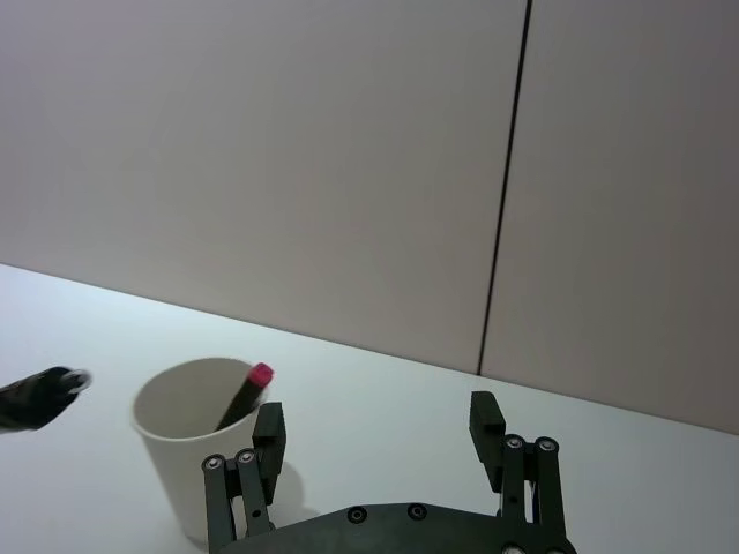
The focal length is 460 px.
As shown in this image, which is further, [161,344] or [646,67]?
[161,344]

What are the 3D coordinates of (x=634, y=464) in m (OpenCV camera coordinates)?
(0.237, 0.166, 0.399)

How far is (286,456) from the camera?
0.405 meters

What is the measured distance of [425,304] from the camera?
1.594 feet

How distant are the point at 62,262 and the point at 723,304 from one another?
82.7 centimetres

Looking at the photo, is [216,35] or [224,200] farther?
[224,200]

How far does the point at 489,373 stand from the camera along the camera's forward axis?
48.9cm

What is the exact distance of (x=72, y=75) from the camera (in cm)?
54.5

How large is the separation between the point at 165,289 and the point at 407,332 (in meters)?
0.351

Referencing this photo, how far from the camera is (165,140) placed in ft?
1.756

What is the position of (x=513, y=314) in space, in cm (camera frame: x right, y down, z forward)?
(14.5, 3.7, 45.1)

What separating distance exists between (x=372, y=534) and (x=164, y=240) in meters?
0.578

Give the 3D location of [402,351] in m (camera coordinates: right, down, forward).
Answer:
(0.041, 0.085, 0.522)

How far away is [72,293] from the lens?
63.4cm

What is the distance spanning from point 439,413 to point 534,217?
0.210 m

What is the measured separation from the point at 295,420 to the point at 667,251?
36.5 cm

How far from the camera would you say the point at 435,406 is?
0.462m

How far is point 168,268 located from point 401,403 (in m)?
0.369

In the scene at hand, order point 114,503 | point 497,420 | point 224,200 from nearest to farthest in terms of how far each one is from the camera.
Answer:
1. point 497,420
2. point 114,503
3. point 224,200

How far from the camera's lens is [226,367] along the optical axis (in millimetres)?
329

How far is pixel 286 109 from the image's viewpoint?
0.461 meters

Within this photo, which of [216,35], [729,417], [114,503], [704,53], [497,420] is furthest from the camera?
[216,35]

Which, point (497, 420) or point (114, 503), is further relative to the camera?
point (114, 503)
